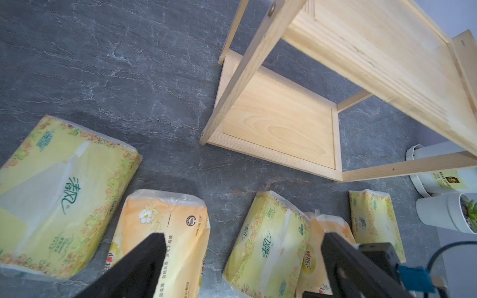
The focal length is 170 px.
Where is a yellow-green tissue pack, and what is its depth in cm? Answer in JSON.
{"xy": [265, 259], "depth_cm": 22.8}
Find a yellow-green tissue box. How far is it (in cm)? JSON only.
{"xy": [373, 217], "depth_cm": 33.0}
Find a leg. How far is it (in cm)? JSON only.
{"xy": [284, 9], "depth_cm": 8.2}
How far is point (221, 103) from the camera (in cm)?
17.0
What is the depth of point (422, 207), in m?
0.472
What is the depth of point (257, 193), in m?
0.284
